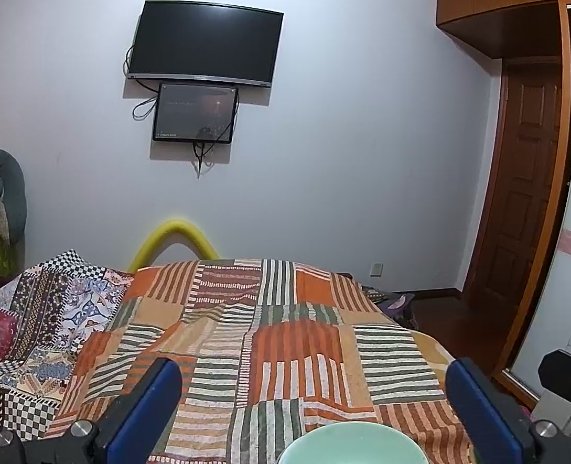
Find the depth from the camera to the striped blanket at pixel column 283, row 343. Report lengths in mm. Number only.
568

